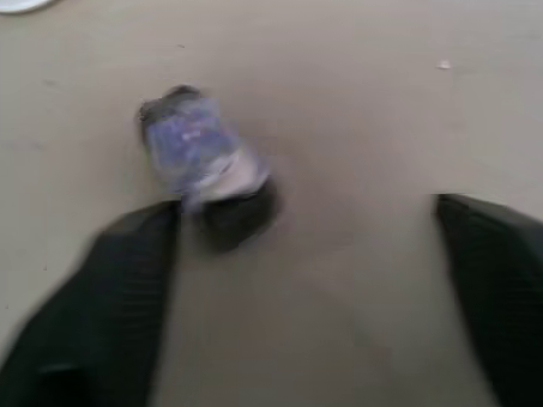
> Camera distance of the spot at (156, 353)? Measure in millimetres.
78mm
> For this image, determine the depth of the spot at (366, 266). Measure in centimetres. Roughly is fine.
10cm
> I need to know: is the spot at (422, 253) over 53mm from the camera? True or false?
true
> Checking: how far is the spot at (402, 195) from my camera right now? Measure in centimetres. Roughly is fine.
11cm
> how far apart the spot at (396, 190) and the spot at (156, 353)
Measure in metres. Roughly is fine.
0.06m
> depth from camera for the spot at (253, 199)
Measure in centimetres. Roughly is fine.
10cm
